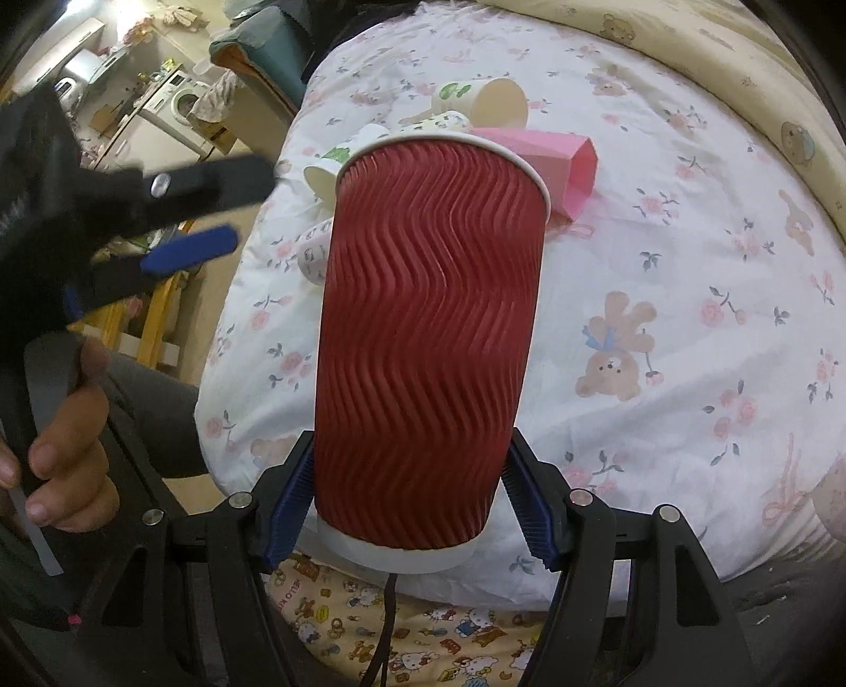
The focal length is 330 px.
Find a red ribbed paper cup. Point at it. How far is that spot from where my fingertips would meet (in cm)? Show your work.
Where the fingertips would meet: at (412, 441), depth: about 12.9 cm
Red ribbed paper cup: at (428, 337), depth: about 8.0 cm
Forward = object depth - fingertip depth = 8.0 - 12.9 = -4.9 cm
Right of the fingertips: about 0.3 cm
Down from the fingertips: about -4.0 cm
Straight-line distance = sqrt(forward^2 + right^2 + down^2) = sqrt((-4.9)^2 + 0.3^2 + (-4.0)^2) = 6.3 cm
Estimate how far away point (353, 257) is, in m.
0.085
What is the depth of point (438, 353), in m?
0.079
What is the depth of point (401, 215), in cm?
8.1
